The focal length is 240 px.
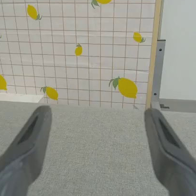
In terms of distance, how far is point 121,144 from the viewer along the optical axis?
0.366 m

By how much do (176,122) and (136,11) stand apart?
54.5 cm

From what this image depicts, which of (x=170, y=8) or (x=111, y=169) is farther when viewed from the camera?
(x=170, y=8)

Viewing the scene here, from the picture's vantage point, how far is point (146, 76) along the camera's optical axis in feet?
3.104

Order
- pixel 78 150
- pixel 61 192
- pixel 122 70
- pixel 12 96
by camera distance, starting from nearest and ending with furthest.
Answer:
pixel 61 192
pixel 78 150
pixel 122 70
pixel 12 96

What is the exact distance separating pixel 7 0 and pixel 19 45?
0.585 feet

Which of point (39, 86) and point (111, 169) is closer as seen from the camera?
point (111, 169)

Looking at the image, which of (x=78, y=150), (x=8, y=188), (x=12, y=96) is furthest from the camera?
(x=12, y=96)

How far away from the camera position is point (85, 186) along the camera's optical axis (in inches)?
11.38

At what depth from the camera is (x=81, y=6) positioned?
869 mm

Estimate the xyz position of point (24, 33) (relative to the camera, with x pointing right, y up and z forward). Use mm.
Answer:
(-296, 263, 942)

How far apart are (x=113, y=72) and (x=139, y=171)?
679mm

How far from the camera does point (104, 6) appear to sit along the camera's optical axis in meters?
0.860

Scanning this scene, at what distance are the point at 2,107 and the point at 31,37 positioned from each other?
532mm

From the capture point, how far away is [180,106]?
1.181 m

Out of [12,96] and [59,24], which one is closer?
[59,24]

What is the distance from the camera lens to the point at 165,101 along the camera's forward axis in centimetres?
118.0

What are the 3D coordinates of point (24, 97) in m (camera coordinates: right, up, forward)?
(-0.326, 0.001, 1.041)

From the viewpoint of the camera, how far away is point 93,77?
98.2 cm

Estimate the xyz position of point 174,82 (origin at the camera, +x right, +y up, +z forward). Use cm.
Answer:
(36.3, 7.5, 112.6)

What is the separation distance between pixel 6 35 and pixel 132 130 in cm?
76.9

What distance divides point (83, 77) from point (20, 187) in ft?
3.021

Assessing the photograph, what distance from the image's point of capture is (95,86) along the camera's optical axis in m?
0.998
